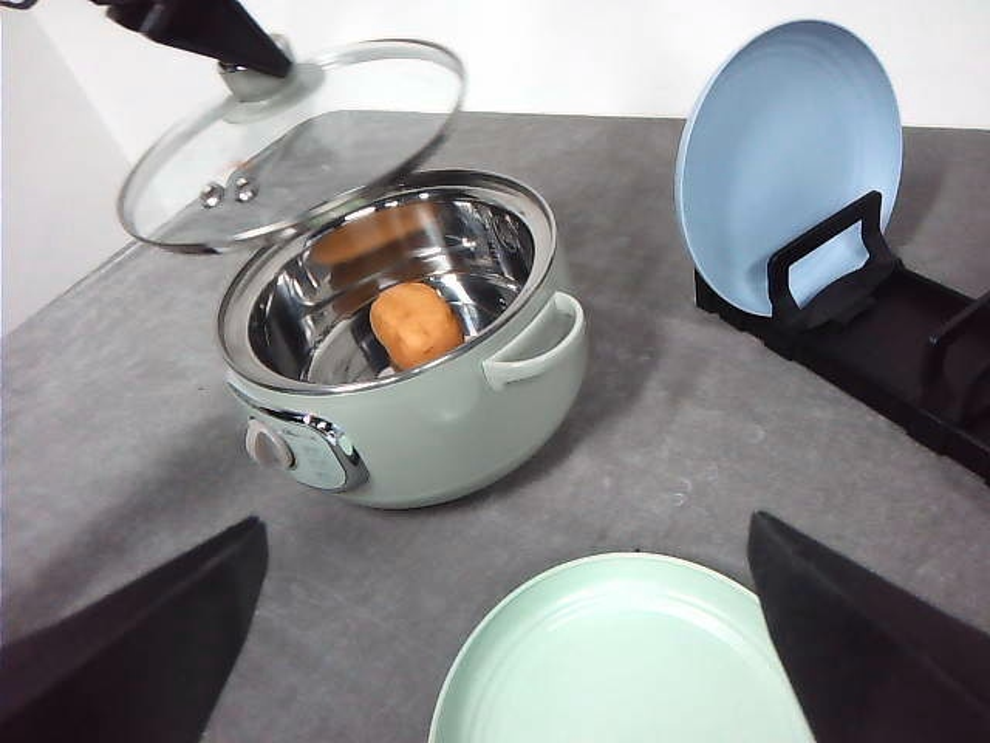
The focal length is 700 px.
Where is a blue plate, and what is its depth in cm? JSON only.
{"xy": [792, 132], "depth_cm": 50.7}
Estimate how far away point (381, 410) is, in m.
0.401
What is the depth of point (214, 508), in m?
0.539
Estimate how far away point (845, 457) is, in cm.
44.4
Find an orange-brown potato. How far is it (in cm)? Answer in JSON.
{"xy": [413, 324], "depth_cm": 48.5}
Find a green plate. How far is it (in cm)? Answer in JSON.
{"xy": [616, 649], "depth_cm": 38.3}
